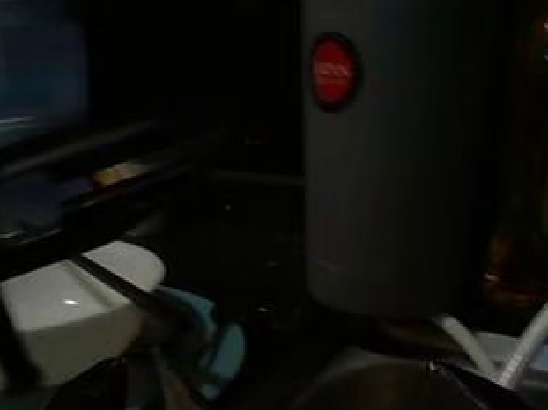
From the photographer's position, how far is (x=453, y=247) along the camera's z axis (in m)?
0.465

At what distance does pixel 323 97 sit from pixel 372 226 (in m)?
0.085

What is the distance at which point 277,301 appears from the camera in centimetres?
49.5

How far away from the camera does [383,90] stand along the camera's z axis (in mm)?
424

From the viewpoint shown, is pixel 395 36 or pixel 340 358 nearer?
pixel 395 36

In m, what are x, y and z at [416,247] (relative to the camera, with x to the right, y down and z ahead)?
(0.088, 0.027, 0.454)

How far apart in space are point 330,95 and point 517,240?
156mm

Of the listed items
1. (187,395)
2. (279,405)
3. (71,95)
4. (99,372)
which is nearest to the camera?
(99,372)

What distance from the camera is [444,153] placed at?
439 mm

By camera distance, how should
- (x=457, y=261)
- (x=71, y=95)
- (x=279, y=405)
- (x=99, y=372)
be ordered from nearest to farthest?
(x=99, y=372), (x=279, y=405), (x=457, y=261), (x=71, y=95)

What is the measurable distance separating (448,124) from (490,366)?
154 mm

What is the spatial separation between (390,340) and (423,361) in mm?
28

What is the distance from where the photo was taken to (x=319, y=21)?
1.444ft

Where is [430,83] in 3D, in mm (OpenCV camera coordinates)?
(88, -68, 422)

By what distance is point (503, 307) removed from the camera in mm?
488

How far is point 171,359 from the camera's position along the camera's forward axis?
37.1 centimetres

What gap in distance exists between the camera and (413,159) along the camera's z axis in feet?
1.429

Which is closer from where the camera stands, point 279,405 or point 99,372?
point 99,372

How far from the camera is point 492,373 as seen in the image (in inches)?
17.70

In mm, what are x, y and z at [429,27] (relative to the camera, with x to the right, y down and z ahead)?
(85, -97, 412)

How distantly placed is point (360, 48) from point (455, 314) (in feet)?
0.615

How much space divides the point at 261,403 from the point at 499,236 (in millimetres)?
195

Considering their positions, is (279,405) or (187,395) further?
(279,405)
